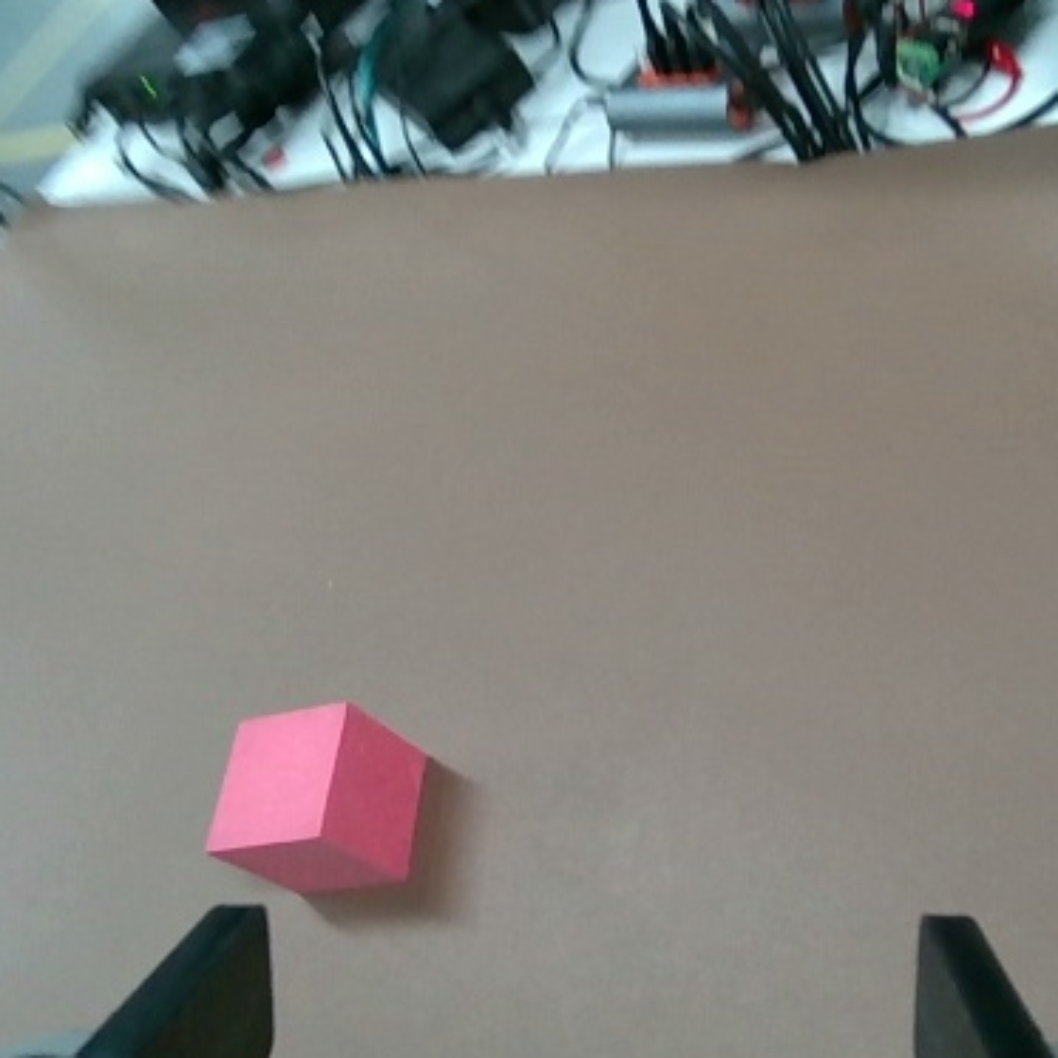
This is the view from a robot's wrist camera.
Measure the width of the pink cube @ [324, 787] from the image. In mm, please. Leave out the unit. 79
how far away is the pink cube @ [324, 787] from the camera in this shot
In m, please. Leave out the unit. 0.433
